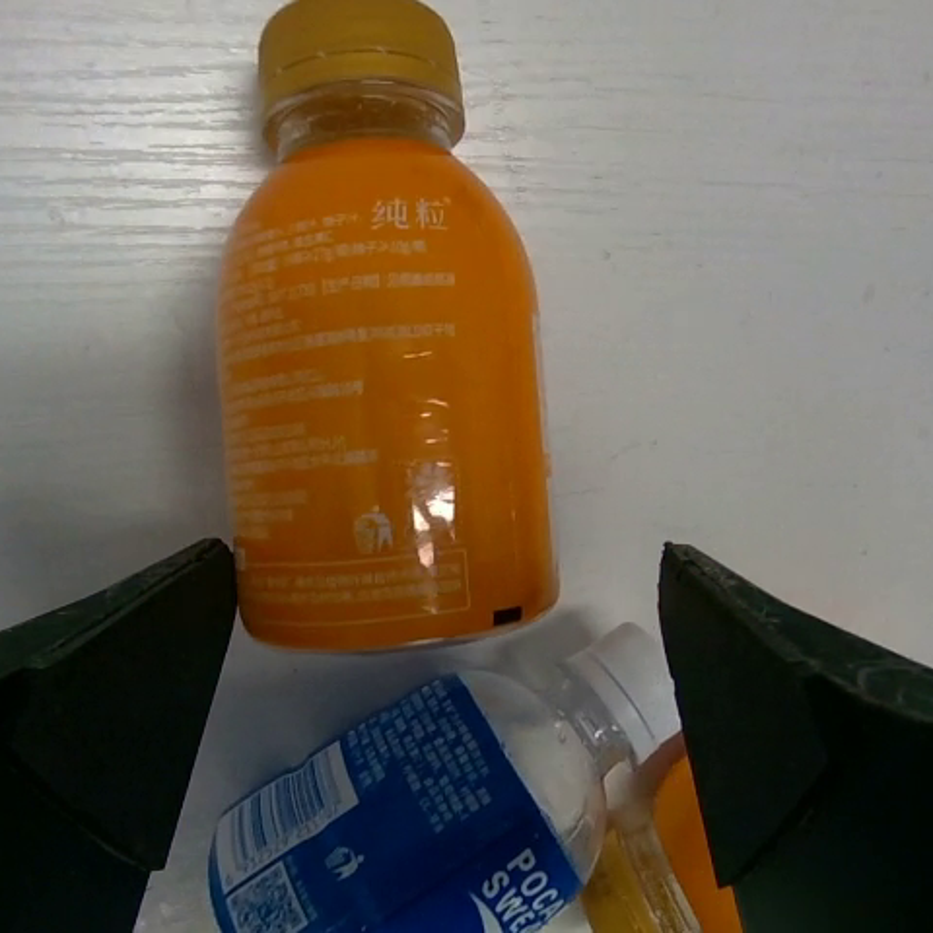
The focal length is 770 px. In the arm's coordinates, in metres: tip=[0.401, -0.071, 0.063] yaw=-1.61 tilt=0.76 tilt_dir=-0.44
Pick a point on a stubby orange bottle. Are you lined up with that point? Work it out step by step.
Stubby orange bottle: pixel (389, 471)
Going straight down, the gripper lands at: (443, 559)
Offset right in the image ≈ -0.015 m
Offset up in the image ≈ 0.022 m
Image right, in the arm's axes = (cos(yaw), sin(yaw)) = (cos(-1.61), sin(-1.61)) = (-0.039, -0.999)
Image up, in the arm's axes = (-sin(yaw), cos(yaw)) = (0.999, -0.039)
Move = offset right * image right + offset up * image up = -0.015 * (-0.039, -0.999) + 0.022 * (0.999, -0.039) = (0.023, 0.014) m
Goal = tip + move = (0.401, -0.071) + (0.023, 0.014) = (0.424, -0.057) m
Distance to move = sqrt(0.023^2 + 0.014^2) = 0.027 m
Lined up (within 0.02 m)? 0.027 >= 0.02, so no
